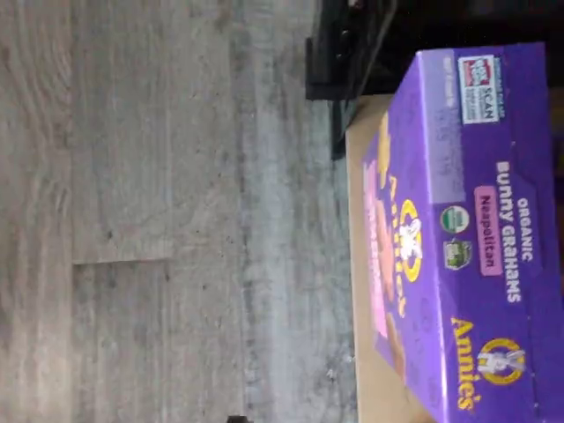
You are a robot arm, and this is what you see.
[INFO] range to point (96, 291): 45.2 centimetres
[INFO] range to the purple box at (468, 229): 19.0 centimetres
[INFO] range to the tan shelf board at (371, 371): 38.4 centimetres
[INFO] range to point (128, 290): 45.3 centimetres
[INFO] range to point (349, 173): 39.8 centimetres
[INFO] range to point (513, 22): 34.6 centimetres
